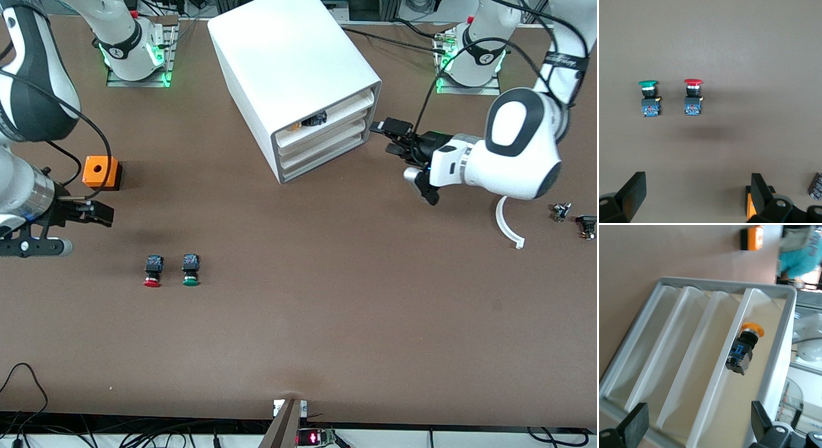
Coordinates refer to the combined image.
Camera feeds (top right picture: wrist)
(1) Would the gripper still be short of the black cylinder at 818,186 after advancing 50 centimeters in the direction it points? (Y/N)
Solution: N.
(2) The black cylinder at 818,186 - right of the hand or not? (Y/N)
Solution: Y.
